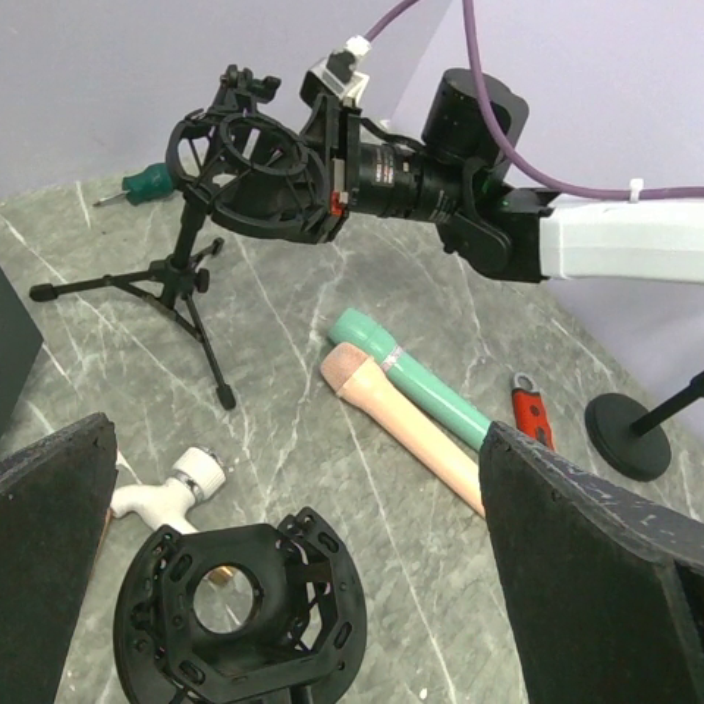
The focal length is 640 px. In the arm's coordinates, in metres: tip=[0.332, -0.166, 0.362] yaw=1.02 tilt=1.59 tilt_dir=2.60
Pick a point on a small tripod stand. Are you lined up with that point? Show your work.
Small tripod stand: at (175, 272)
Going straight down, the gripper lands at: (189, 603)
Error right in the picture: about -0.030 m
Error up in the picture: about 0.307 m
Picture right, in the arm's axes = (cos(yaw), sin(yaw)) = (cos(1.02), sin(1.02)) = (0.523, 0.852)
Picture up, in the arm's axes = (-sin(yaw), cos(yaw)) = (-0.852, 0.523)
Move = error right * picture right + error up * picture up = -0.030 * (0.523, 0.852) + 0.307 * (-0.852, 0.523) = (-0.277, 0.135) m
Goal = tip + move = (0.332, -0.166) + (-0.277, 0.135) = (0.055, -0.031) m
Length of the move = sqrt((-0.277)^2 + 0.135^2) = 0.308 m
Lined up (within 0.02 m)? 0.308 >= 0.02, so no
